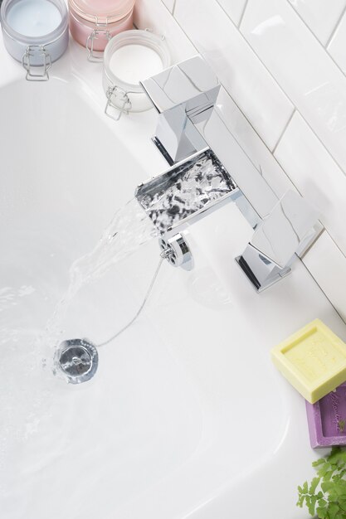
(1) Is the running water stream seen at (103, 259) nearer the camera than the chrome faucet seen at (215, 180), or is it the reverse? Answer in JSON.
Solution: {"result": "chrome faucet"}
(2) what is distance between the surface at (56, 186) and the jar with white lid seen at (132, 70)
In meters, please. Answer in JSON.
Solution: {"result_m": 0.20}
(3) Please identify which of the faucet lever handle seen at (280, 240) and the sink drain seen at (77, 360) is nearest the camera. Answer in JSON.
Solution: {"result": "faucet lever handle"}
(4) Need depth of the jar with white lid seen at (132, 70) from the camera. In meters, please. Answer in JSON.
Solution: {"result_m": 1.34}
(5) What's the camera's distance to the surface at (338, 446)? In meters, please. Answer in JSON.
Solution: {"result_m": 1.20}
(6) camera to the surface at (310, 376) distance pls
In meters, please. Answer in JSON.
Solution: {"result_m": 1.20}
